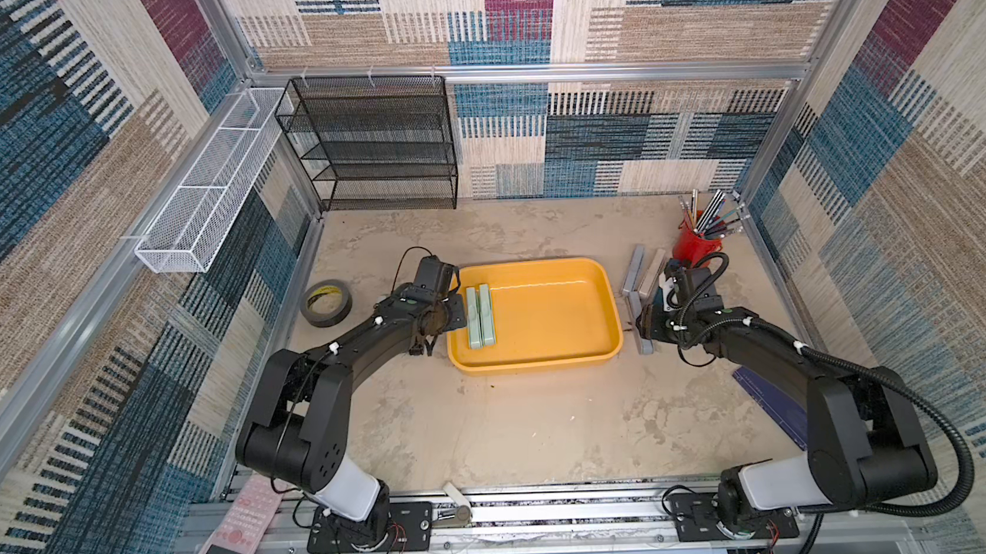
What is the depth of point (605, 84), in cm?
101.1
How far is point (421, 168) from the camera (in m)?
1.187
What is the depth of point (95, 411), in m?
0.605
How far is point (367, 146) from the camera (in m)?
1.123
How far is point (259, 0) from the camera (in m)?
0.845
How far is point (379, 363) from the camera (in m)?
0.580
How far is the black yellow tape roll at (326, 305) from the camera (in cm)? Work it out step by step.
True size ~ 11.5 cm
Opposite edges: (300, 305), (351, 305)
Apparent size = 351 - 300 = 51 px
Focal length ~ 450 px
Distance = focal length * true size / apparent size = 450 * 11.5 / 51 = 101.5 cm
